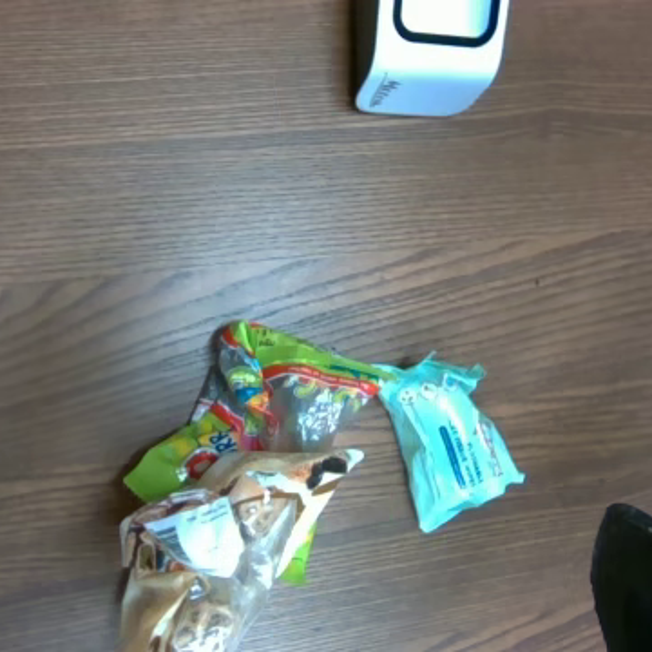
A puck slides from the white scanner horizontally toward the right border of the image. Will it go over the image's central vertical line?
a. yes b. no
b

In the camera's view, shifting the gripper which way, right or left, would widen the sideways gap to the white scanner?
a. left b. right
a

